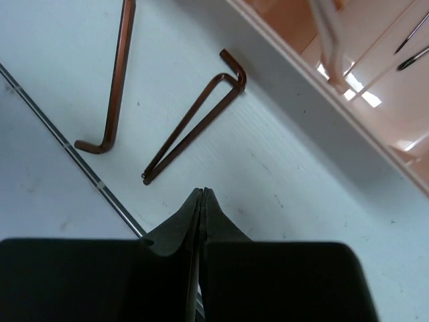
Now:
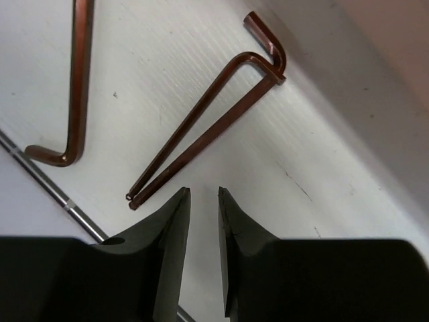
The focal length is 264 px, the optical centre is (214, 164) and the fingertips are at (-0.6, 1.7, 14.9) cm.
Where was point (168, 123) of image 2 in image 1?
[172, 121]
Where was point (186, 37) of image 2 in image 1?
[184, 66]
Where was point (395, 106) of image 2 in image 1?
[318, 105]
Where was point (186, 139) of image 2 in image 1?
[184, 131]
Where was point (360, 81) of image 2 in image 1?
[294, 89]
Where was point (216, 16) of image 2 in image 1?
[202, 52]
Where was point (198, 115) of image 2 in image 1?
[191, 114]
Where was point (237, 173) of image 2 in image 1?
[218, 154]
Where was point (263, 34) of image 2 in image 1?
[231, 62]
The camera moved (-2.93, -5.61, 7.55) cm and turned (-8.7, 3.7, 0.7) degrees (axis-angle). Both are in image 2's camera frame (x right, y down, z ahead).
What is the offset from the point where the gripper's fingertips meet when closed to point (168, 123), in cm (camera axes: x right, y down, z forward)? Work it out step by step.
Match in image 1: (172, 121)
Lens distortion: small
Without the rotation = (172, 121) rotated by (8.7, -3.7, -0.7) degrees = (152, 78)
Disparity in y = 78 − 123 = -45 px
Pixels from centre = 78 − 164 = -86 px
Depth = (focal length × move down − pixels from centre × move ahead) / disparity = (264 × (-5.61) − (-86) × 7.55) / (-45) = (-1481.04 − (-649.3)) / (-45) = -831.74 / (-45) = 18.5 cm
Right of the camera = (x − centre x) × depth / focal length = (168 − 214) × 18.5 / 264 = -3.2 cm
Down from the camera = (y − centre y) × depth / focal length = (123 − 164) × 18.5 / 264 = -2.9 cm
Offset = (right, down, depth) − fingertips = (-3.2, -2.9, 18.5) − (-0.6, 1.7, 14.9) = (-2.6, -4.6, 3.6) cm
Between the fingers? no
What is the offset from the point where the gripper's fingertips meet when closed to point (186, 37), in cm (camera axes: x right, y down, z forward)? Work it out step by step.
Match in image 1: (184, 66)
Lens distortion: small
Without the rotation = (184, 66) rotated by (8.7, -3.7, -0.7) degrees = (162, 16)
Disparity in x = 162 − 186 = -24 px
Pixels from centre = 162 − 214 = -52 px
Depth = (focal length × move right − pixels from centre × move ahead) / disparity = (264 × (-2.93) − (-52) × 7.55) / (-24) = (-773.52 − (-392.6)) / (-24) = -380.92 / (-24) = 15.9 cm
Right of the camera = (x − centre x) × depth / focal length = (186 − 214) × 15.9 / 264 = -1.7 cm
Down from the camera = (y − centre y) × depth / focal length = (37 − 164) × 15.9 / 264 = -7.6 cm
Offset = (right, down, depth) − fingertips = (-1.7, -7.6, 15.9) − (-0.6, 1.7, 14.9) = (-1.1, -9.3, 1.0) cm
Between the fingers? no
